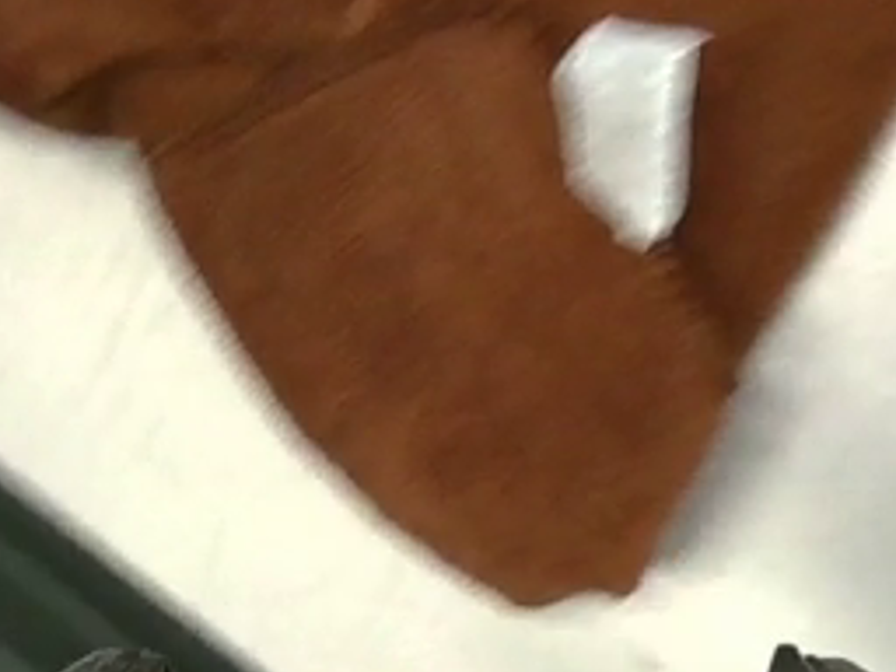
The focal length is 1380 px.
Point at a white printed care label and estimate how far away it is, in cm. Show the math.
Location: (628, 75)
Edges: (609, 224), (634, 23)
Size in pixels = sqrt((634 - 609)**2 + (224 - 23)**2) = 203 px
Physical size ~ 3.6 cm
Depth = focal length * physical size / size in pixels = 1380 * 3.6 / 203 = 24.5 cm
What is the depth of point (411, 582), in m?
0.296
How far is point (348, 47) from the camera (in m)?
0.270
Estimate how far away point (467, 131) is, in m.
0.253
